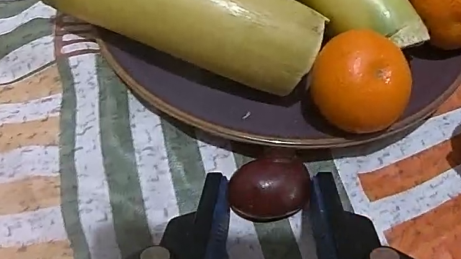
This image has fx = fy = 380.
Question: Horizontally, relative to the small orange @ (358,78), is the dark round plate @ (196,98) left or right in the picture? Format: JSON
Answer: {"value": "left"}

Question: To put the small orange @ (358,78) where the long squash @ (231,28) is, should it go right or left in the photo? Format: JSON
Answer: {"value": "left"}

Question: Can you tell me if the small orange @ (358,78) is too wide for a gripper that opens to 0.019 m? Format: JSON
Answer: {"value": true}

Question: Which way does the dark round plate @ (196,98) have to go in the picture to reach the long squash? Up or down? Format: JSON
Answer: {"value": "up"}

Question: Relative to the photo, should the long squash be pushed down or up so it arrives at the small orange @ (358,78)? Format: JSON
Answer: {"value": "down"}

